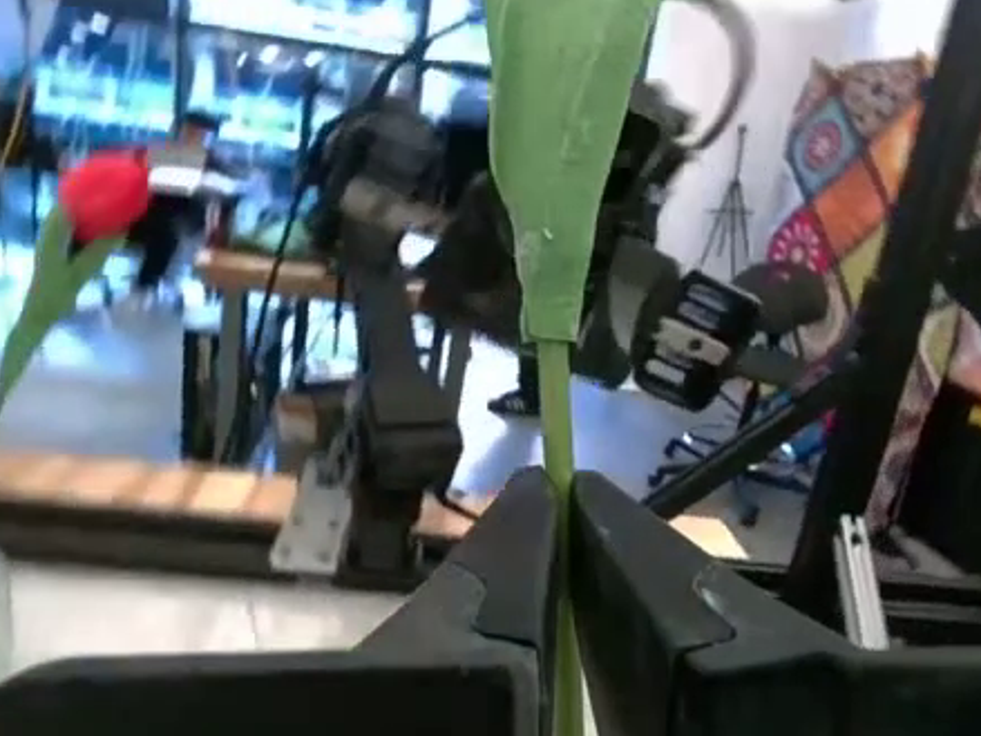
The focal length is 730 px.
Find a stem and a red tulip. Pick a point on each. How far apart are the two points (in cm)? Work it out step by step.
Stem: at (555, 352), depth ≈ 9.9 cm
Red tulip: at (108, 184), depth ≈ 35.2 cm
Difference across the image ≈ 21.8 cm
Depth difference = 35.2 - 9.9 = 25.3 cm
Distance = sqrt(difference across the image^2 + depth difference^2) = sqrt(21.8^2 + 25.3^2) = 33.4 cm
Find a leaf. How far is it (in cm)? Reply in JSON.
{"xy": [568, 16], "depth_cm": 8.6}
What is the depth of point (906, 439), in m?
2.517
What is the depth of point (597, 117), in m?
0.090
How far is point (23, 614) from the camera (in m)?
0.479
